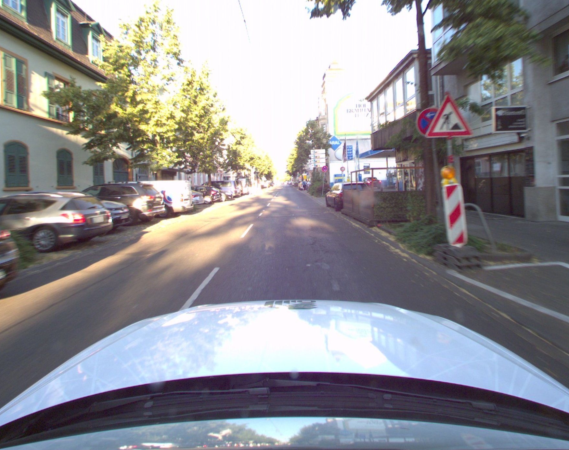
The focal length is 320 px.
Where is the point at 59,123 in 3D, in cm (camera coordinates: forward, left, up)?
(1681, 1239, 549)

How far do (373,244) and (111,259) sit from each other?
6032mm

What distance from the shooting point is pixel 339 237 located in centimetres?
875

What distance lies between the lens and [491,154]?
11332 mm

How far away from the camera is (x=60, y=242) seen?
27.0ft

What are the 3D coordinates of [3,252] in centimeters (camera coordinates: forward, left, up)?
(467, 407, -37)

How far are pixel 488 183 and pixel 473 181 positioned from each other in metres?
0.75

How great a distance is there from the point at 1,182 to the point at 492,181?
20.1 metres

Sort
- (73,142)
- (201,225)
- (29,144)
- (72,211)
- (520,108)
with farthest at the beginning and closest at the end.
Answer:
(73,142) → (29,144) → (201,225) → (520,108) → (72,211)

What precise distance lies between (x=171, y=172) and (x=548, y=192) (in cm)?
3124

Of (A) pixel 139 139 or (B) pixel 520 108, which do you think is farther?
(A) pixel 139 139

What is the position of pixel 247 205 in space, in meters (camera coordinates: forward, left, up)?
(22.34, 2.60, 1.40)

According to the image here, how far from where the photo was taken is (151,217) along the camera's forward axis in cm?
1455

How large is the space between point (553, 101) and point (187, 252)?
36.1ft

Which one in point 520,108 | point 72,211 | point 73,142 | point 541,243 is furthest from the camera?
point 73,142

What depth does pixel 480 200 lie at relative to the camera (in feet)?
40.0

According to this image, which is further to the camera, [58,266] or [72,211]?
[72,211]

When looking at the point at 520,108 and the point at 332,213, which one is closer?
the point at 520,108

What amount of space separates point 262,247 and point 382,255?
275 cm

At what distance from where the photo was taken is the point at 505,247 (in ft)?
20.3

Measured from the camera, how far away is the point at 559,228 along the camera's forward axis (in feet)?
26.7

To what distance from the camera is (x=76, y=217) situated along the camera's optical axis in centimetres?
831

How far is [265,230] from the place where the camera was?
1029 cm
